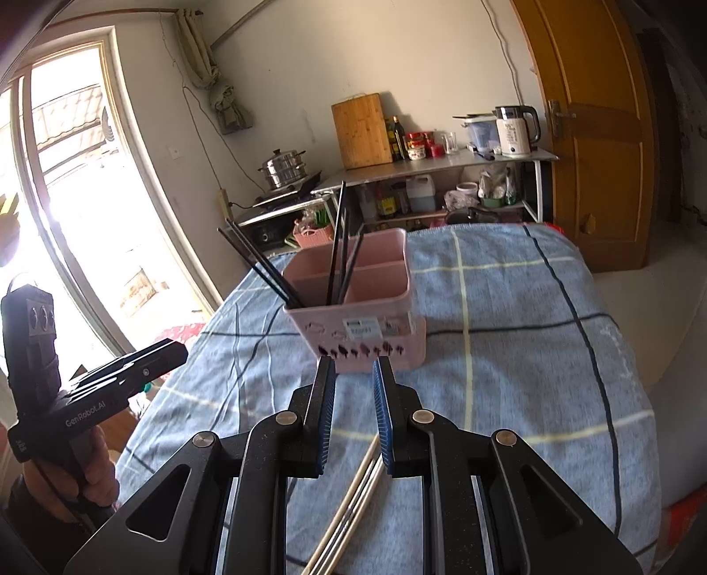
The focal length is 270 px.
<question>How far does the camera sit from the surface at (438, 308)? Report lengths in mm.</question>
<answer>Seen from the camera, the surface at (438, 308) lies at a depth of 384 mm.</answer>
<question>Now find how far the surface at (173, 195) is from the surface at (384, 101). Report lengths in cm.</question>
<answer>The vector from the surface at (384, 101) to the surface at (173, 195) has a length of 130.8 cm.</answer>
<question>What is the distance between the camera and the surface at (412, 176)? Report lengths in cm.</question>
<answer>Seen from the camera, the surface at (412, 176) lies at a depth of 141.8 cm.</answer>
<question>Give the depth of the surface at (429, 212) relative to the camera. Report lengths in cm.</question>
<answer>In this image, the depth of the surface at (429, 212) is roughly 148.4 cm.</answer>
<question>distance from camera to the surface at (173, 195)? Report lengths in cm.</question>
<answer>The range from the camera to the surface at (173, 195) is 118.8 cm.</answer>
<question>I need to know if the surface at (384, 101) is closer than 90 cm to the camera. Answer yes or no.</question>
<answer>no</answer>
